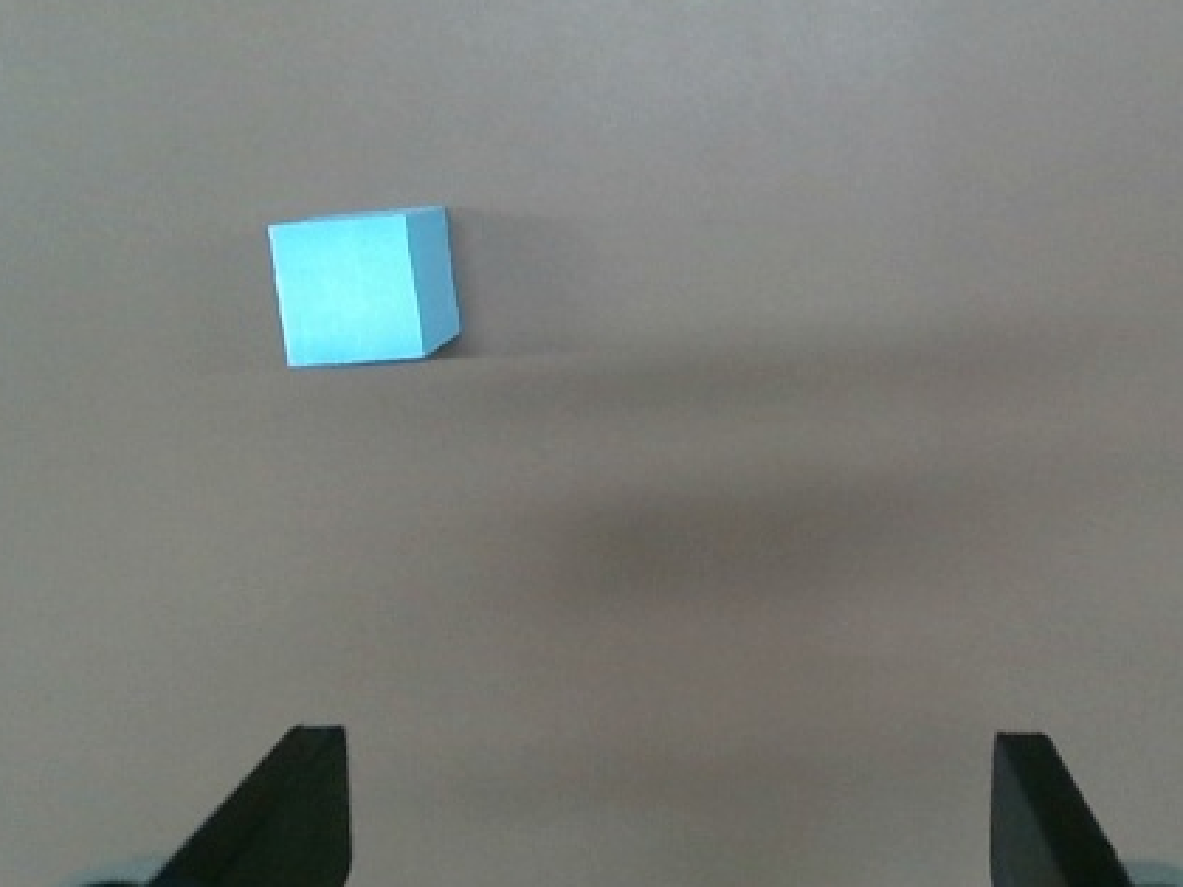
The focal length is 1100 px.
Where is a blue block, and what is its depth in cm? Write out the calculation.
Location: (361, 274)
Endpoints: (279, 299), (453, 277)
Apparent size = sqrt((453 - 279)**2 + (299 - 277)**2) = 175 px
Actual size ~ 7.5 cm
Distance from the camera = focal length * actual size / apparent size = 1100 * 7.5 / 175 = 47.1 cm
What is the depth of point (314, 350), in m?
0.468
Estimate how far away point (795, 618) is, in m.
0.557
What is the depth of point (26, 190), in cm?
51.2
